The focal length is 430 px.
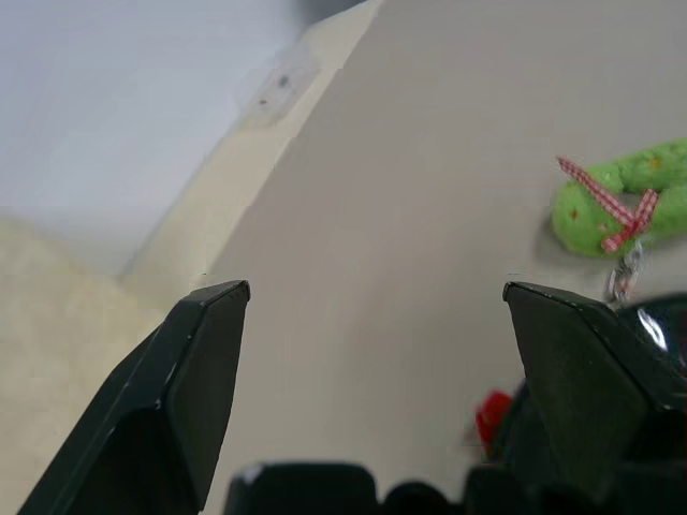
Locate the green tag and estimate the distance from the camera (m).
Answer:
[623,205], 0.191 m

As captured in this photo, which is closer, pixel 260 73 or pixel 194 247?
pixel 194 247

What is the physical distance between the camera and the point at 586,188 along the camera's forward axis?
206 millimetres

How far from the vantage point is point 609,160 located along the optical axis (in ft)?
0.743

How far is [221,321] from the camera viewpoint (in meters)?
0.082

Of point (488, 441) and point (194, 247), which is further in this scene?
point (194, 247)

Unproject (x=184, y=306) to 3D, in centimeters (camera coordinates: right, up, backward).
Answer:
(-2.8, -0.8, -7.7)

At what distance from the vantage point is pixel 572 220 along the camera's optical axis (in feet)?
0.659

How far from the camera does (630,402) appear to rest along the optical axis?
0.061m

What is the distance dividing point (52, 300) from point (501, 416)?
29.3 cm

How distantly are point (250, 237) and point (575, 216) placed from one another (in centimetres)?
29.1

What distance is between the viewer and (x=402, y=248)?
275 mm

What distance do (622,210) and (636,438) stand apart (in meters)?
0.161

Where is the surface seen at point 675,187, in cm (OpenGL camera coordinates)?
(15.1, 3.4, -18.6)

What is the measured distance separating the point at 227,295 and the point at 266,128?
1.700 feet

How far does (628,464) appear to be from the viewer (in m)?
0.062

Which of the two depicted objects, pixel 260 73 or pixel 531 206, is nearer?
pixel 531 206

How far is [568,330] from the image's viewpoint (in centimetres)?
7.6
